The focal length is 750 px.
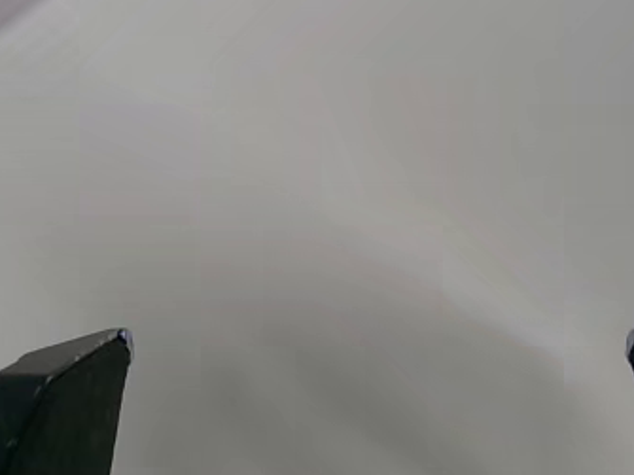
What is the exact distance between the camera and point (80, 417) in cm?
8.1

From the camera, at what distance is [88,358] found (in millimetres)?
85

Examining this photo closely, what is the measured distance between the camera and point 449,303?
154 millimetres

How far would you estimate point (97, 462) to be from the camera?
8.6cm
